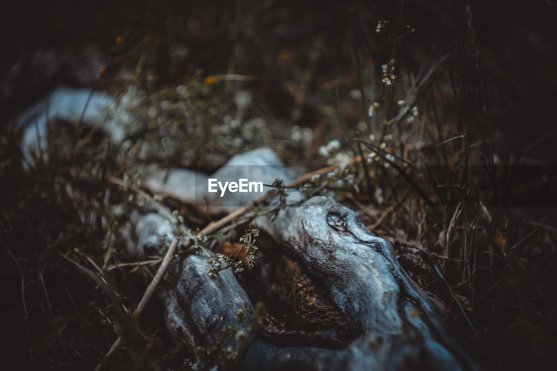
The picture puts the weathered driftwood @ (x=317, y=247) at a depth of 15.4 inches.
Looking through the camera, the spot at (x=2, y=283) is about 17.5 inches away.
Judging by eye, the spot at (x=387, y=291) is 13.1 inches from the camera.
